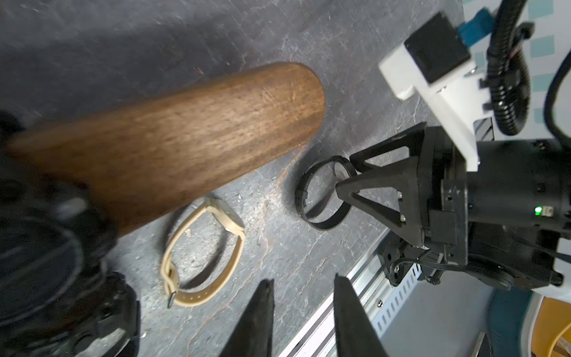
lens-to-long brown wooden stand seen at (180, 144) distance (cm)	10.9
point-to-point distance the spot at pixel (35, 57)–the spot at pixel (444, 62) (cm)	24.2
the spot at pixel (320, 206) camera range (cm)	26.5
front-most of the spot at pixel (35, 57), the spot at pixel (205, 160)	spot at pixel (205, 160)
